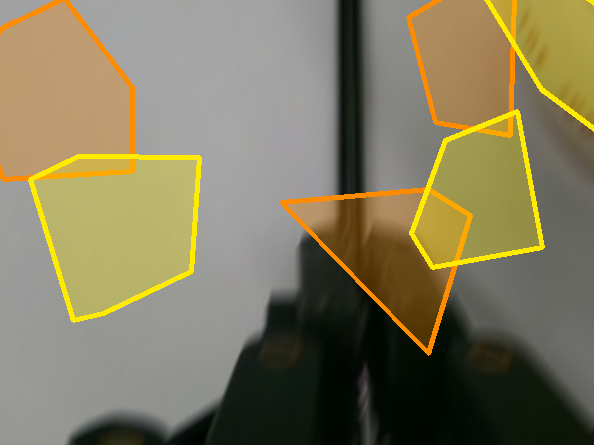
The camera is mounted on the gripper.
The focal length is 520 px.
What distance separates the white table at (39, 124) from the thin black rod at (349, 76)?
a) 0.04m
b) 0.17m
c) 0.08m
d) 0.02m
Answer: c) 0.08m
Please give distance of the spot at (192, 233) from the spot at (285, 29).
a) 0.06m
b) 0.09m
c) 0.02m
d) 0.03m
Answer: a) 0.06m
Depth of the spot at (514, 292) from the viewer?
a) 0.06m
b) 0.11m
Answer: b) 0.11m
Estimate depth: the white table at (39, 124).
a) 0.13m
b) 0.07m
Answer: a) 0.13m
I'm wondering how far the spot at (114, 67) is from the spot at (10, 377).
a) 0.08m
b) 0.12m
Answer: a) 0.08m
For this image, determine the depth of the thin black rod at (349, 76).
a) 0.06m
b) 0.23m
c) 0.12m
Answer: c) 0.12m
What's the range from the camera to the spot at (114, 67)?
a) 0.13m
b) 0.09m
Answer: a) 0.13m
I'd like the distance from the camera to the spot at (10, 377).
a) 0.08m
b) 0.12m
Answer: b) 0.12m
